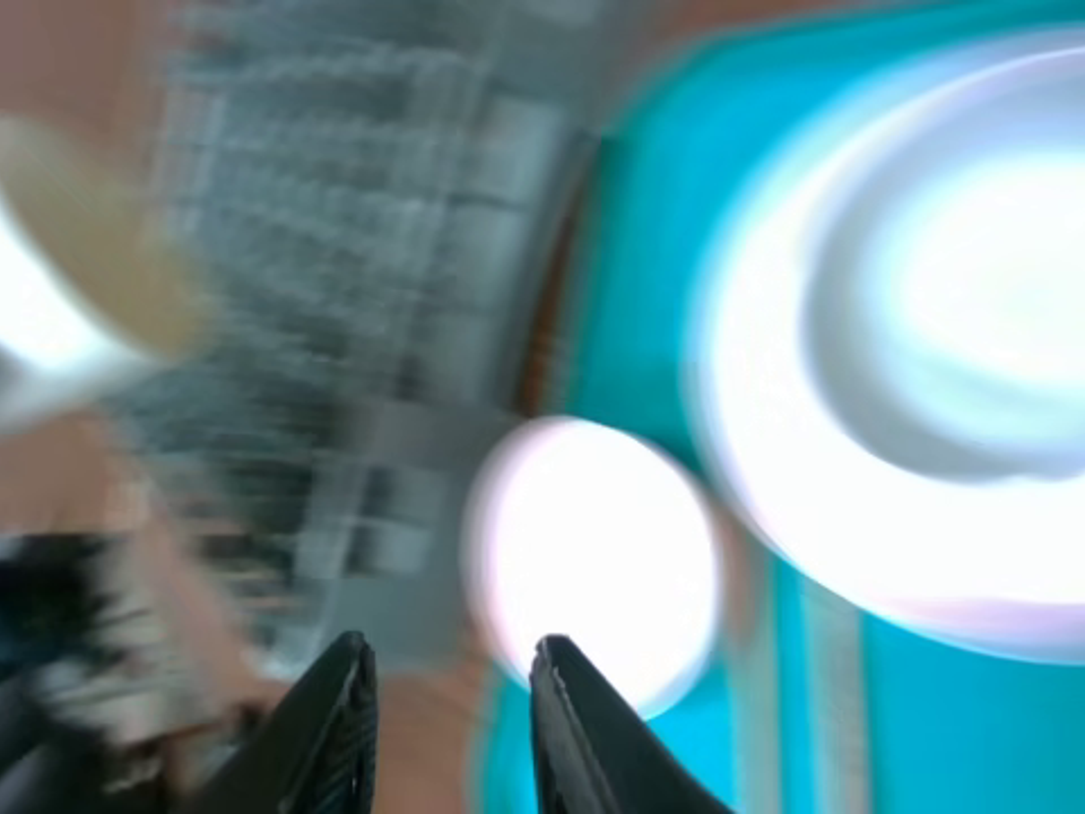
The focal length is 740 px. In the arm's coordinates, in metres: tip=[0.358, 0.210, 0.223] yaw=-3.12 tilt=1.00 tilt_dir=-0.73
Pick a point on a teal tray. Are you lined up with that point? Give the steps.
Teal tray: at (1002, 735)
Spot straight below the gripper: (956, 595)
Error right in the image ≈ 0.005 m
Error up in the image ≈ -0.043 m
Image right, in the arm's axes = (cos(yaw), sin(yaw)) = (cos(-3.12), sin(-3.12)) = (-1.000, -0.022)
Image up, in the arm's axes = (-sin(yaw), cos(yaw)) = (0.022, -1.000)
Move = error right * image right + error up * image up = 0.005 * (-1.000, -0.022) + (-0.043) * (0.022, -1.000) = (-0.006, 0.043) m
Goal = tip + move = (0.358, 0.210) + (-0.006, 0.043) = (0.352, 0.253) m
Length of the move = sqrt((-0.006)^2 + 0.043^2) = 0.043 m
Lined up (within 0.02 m)? 0.043 >= 0.02, so no
